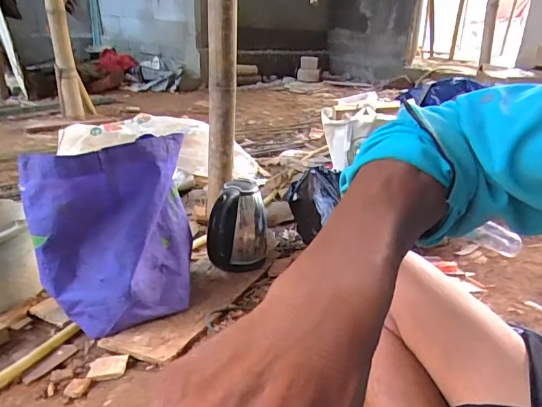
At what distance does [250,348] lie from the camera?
0.178 metres

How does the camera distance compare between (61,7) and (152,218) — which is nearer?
(152,218)

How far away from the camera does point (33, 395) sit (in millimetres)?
764

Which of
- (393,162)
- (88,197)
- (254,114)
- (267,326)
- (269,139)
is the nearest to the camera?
(267,326)

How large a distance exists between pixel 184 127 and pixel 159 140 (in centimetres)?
95.1

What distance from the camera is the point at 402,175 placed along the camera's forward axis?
0.917 feet

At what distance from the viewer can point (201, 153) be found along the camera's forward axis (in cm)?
174.0

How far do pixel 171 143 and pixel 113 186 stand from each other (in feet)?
0.480

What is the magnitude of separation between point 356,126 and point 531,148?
4.402 ft

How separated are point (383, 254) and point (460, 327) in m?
0.299

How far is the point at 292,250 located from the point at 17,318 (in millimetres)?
689

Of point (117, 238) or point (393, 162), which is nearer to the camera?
point (393, 162)

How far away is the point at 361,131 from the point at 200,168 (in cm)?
65.4

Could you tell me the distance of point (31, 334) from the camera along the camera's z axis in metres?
0.944

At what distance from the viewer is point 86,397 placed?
745mm

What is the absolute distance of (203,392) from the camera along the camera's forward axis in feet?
0.526

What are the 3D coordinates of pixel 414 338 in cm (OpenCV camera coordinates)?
(15.6, 14.7, 45.4)

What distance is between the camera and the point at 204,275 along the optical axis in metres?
1.115

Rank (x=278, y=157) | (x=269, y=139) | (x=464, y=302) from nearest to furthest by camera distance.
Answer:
(x=464, y=302), (x=278, y=157), (x=269, y=139)

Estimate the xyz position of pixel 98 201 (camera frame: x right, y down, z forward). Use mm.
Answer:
(-331, -5, 853)

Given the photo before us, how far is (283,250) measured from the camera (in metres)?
1.265

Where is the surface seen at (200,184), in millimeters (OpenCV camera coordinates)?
(-280, -76, 1751)
